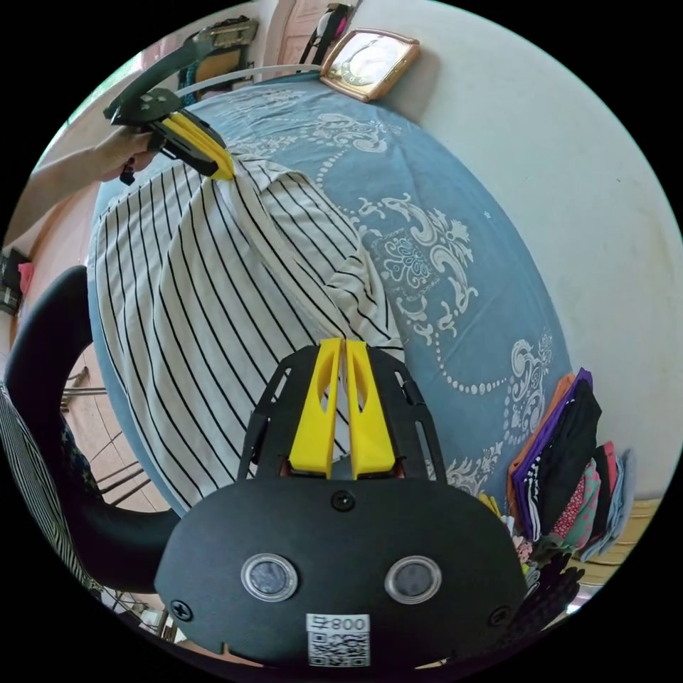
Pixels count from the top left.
What's the straight distance from the spot at <209, 423> over to the spot at <242, 346>? Use cm. Return JSON. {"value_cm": 15.0}
What's the straight distance from the spot at <299, 230> over to the spot at <405, 214>? Use cm. Return JSON. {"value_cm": 29.4}
What's the straight distance from the spot at <326, 175> over to the spot at <262, 245>? Use cm. Return JSON. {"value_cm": 29.9}
I need to know if the spot at <262, 245> is closer than 78 cm to the camera. Return JSON. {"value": true}
How far back from the lens is the spot at <242, 346>? Use cm. Return JSON. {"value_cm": 31.9}
